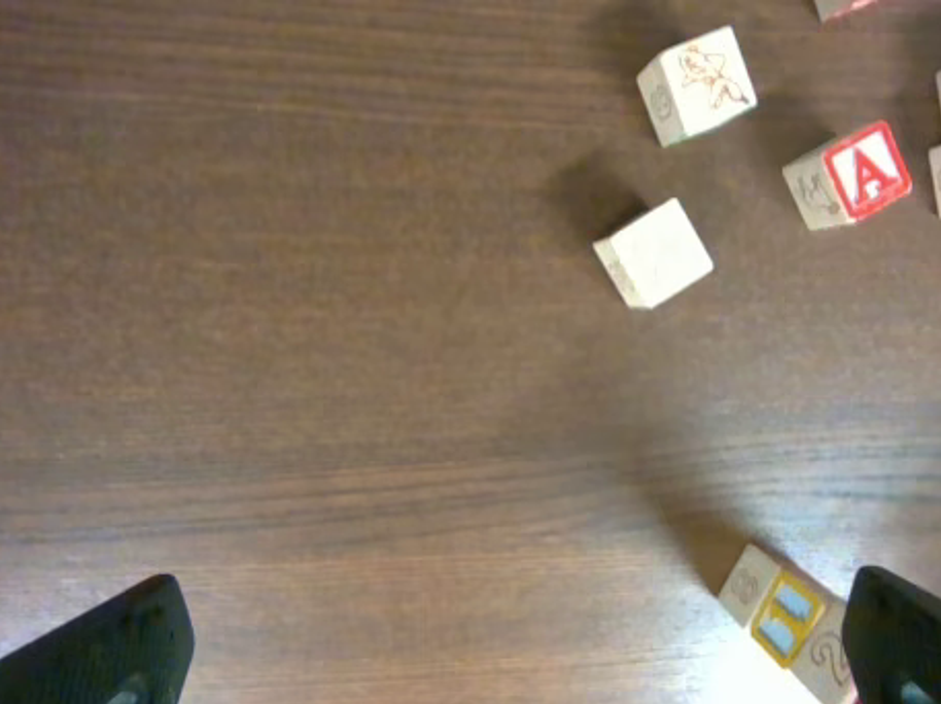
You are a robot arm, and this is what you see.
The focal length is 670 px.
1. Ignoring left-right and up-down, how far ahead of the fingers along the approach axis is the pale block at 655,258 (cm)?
17.2 cm
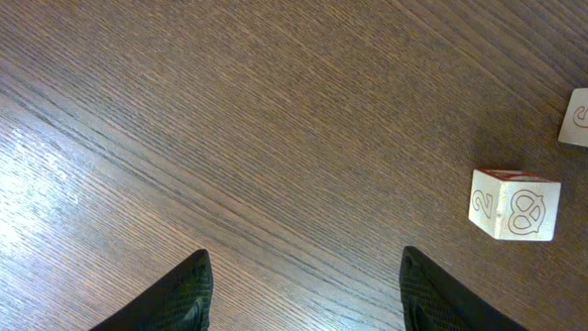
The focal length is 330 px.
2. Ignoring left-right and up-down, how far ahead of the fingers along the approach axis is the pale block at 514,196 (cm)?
6.4 cm
